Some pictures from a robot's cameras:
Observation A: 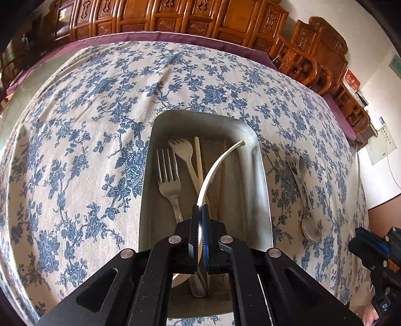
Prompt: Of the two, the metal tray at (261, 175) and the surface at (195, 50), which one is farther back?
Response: The surface at (195, 50)

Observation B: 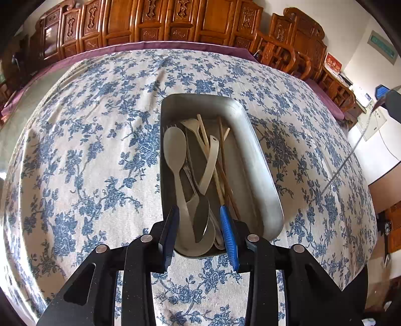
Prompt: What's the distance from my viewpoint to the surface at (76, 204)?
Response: 15.4 centimeters

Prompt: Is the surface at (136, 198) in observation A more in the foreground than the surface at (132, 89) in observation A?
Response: Yes

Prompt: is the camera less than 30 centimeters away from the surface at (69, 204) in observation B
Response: Yes

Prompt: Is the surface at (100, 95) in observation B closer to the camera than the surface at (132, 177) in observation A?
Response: No

